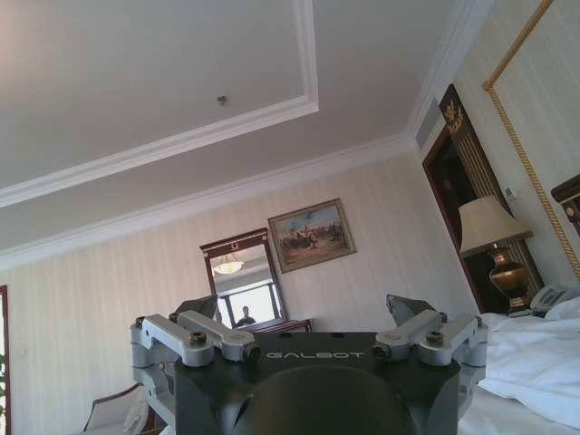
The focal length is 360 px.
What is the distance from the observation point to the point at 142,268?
12.720 feet

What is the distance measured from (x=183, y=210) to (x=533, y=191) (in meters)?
3.231

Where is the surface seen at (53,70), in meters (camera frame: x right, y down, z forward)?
(-1.375, -0.885, 2.076)

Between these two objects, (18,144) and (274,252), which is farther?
(274,252)

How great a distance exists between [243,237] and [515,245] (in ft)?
7.915

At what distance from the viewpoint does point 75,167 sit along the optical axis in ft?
9.991

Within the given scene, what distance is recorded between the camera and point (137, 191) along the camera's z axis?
3538mm

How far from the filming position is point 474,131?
2567mm

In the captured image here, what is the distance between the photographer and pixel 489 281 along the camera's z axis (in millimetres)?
3237

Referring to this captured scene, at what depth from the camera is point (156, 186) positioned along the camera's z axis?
3537 millimetres

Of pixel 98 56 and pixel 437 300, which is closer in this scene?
pixel 98 56

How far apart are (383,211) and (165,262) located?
2.404 m

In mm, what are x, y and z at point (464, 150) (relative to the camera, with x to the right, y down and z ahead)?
(1385, -535, 2738)

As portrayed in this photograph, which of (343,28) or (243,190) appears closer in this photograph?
(343,28)

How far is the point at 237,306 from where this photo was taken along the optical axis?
3614 mm

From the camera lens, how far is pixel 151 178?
335.5cm

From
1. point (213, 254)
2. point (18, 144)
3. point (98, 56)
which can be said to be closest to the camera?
point (98, 56)

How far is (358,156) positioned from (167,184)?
204.3cm

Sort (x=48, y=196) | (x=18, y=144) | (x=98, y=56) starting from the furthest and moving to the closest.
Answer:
(x=48, y=196) > (x=18, y=144) > (x=98, y=56)

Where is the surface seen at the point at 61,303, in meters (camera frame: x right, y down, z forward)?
(-2.476, 0.919, 3.878)

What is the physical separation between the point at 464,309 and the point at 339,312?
114.7cm

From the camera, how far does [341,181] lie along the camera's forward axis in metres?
3.851

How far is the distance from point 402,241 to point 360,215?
1.658 feet
